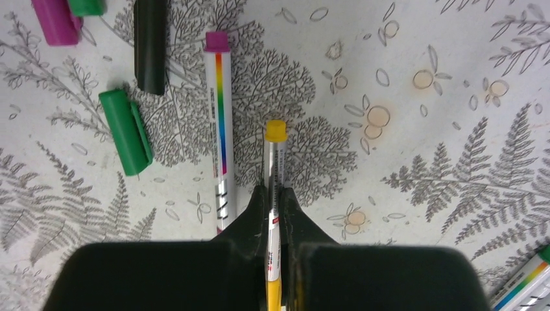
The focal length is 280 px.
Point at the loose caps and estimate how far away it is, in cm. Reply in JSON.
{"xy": [125, 133], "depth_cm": 13.1}
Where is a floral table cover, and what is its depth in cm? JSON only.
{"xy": [421, 162], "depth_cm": 14.0}
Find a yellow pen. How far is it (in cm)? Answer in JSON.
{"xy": [275, 139], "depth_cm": 13.0}
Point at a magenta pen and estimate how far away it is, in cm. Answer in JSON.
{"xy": [219, 129], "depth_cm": 12.7}
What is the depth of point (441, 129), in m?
0.13
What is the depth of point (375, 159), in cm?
14.1
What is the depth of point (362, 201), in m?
0.15
